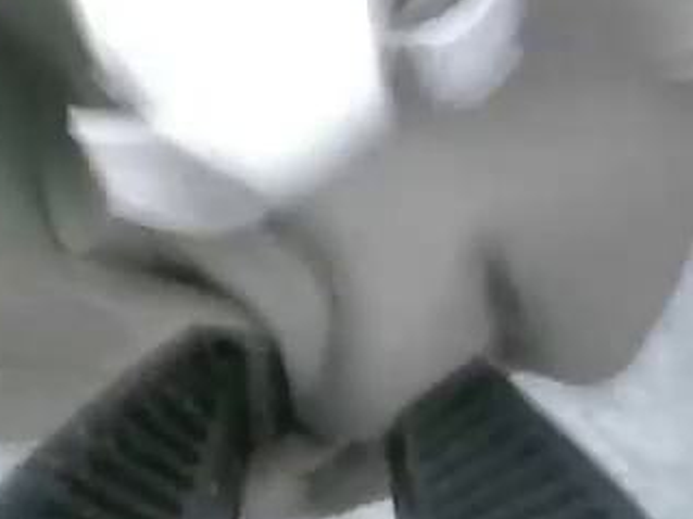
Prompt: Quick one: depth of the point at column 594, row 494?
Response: 3.8 inches

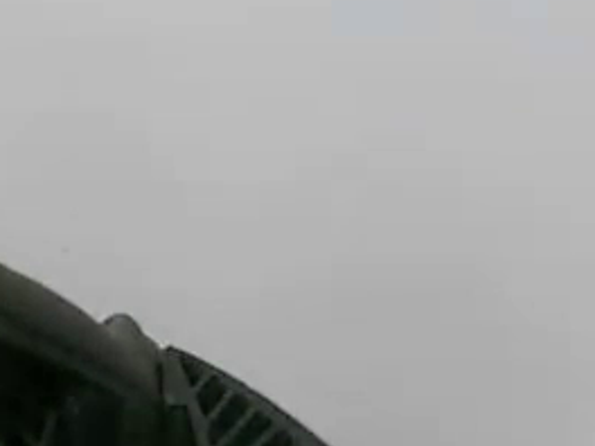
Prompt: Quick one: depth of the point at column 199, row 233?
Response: 24.8 inches

